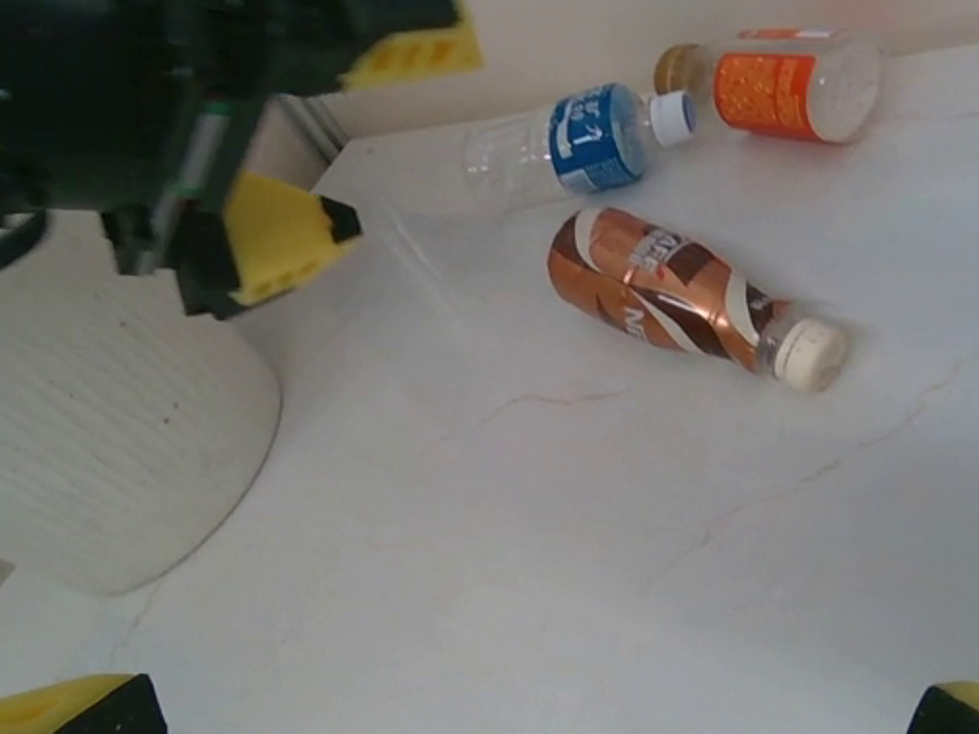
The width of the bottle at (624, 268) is 48 millimeters.
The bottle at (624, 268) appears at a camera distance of 392 millimeters.
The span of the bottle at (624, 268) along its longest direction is 165 millimeters.
